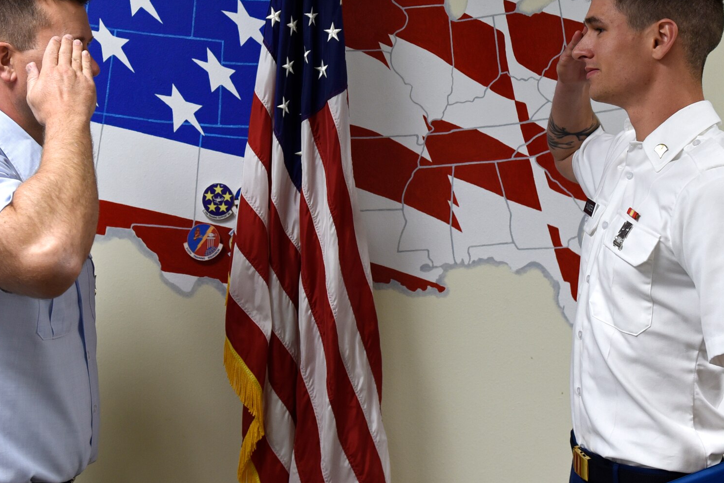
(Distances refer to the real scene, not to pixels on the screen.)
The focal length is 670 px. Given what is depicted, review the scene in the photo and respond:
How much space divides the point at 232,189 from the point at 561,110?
0.90 m

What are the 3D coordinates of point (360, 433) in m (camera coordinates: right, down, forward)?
(0.00, 0.49, 1.68)

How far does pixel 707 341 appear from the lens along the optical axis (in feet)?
3.56

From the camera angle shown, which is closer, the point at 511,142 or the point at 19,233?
the point at 19,233

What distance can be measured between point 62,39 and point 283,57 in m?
0.58

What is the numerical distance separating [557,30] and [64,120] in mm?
1382

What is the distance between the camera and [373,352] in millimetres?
1735

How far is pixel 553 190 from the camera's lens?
1913 millimetres

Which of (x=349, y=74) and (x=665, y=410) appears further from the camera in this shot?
(x=349, y=74)

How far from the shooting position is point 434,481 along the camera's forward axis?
75.2 inches

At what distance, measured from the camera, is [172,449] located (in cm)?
186

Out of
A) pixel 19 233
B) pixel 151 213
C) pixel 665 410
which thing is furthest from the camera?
pixel 151 213

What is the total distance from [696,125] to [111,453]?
1.66 metres

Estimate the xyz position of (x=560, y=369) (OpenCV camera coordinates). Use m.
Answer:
(0.57, 0.37, 1.92)

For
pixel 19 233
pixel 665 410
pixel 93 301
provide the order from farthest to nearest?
pixel 93 301 → pixel 665 410 → pixel 19 233

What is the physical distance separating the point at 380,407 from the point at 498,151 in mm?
786

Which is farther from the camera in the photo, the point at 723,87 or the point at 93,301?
the point at 723,87

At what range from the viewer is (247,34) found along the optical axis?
6.07 ft

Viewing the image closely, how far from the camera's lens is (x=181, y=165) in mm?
1837

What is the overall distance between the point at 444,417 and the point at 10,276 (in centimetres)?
130

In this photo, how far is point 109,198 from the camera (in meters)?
1.83

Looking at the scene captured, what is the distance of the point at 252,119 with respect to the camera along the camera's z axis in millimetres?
1697

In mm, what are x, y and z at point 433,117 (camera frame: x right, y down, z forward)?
(202, -352, 1902)
